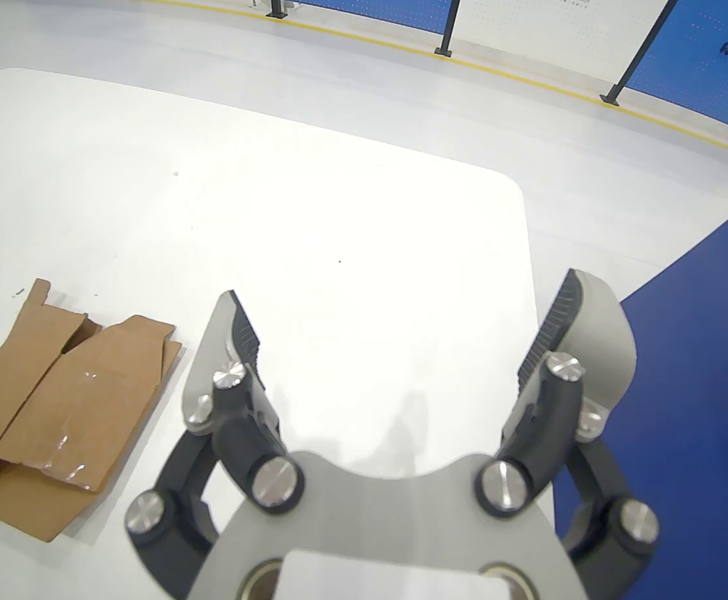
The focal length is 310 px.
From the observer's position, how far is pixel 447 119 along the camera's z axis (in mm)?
1884

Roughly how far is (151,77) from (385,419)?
2.493 metres

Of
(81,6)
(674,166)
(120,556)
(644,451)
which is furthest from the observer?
(81,6)

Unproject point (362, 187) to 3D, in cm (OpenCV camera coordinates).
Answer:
(0.2, -16.1, 42.8)

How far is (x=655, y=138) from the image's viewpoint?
7.046ft

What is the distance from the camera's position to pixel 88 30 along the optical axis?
2.059 metres

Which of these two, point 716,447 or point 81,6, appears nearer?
point 716,447

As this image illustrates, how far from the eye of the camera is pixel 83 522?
0.215 m

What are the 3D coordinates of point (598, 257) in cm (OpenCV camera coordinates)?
(115.9, -20.6, 141.6)

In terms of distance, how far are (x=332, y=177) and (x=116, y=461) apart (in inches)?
15.04

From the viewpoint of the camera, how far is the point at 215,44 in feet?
6.835

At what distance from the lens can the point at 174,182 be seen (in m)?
0.390

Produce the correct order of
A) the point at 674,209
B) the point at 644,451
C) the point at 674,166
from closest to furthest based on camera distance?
1. the point at 644,451
2. the point at 674,209
3. the point at 674,166

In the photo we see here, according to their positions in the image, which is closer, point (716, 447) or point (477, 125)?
point (716, 447)

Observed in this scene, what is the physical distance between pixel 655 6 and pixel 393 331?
3240mm

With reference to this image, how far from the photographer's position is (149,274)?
1.041 ft

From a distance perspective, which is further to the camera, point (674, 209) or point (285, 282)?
point (674, 209)

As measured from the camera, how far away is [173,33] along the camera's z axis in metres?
2.130

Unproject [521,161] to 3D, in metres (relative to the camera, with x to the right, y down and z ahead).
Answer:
(0.967, -0.840, 1.744)

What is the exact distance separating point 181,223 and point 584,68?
10.704 feet

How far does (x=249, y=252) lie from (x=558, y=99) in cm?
300.5

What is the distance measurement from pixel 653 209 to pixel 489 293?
84.71 inches

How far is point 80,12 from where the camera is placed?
223.9 centimetres
